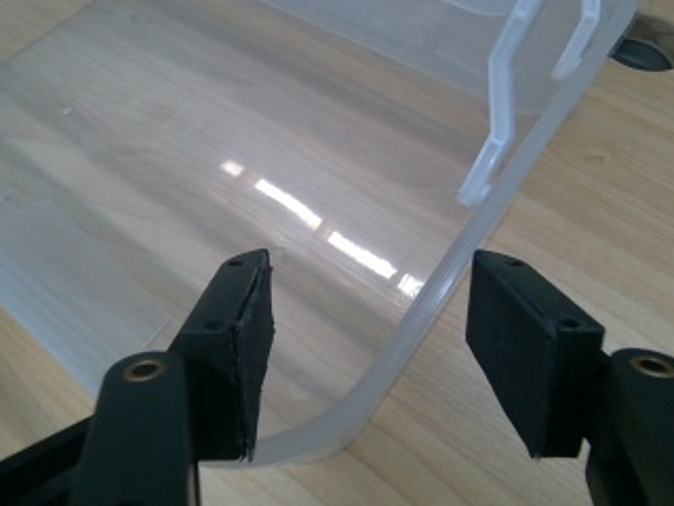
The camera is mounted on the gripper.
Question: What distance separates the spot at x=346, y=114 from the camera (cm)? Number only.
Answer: 25.1

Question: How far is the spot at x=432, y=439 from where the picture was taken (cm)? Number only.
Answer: 17.2

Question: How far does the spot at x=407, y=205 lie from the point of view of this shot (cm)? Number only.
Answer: 22.2

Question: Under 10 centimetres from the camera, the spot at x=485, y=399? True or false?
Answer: false

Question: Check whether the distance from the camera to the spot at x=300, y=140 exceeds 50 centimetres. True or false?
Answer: false

